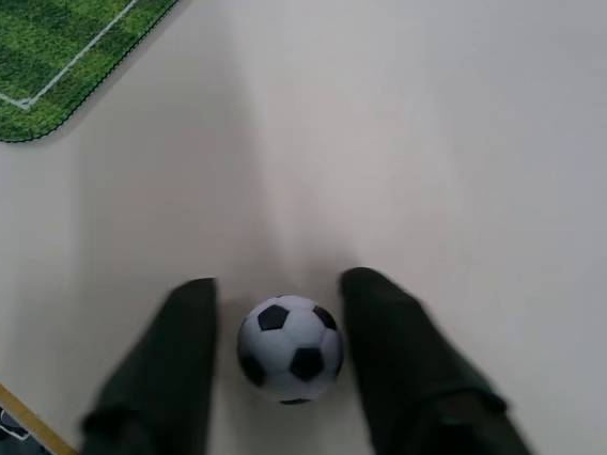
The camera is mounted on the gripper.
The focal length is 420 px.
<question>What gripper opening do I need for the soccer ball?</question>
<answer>0.9 inches</answer>
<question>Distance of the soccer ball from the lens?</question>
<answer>3.2 inches</answer>
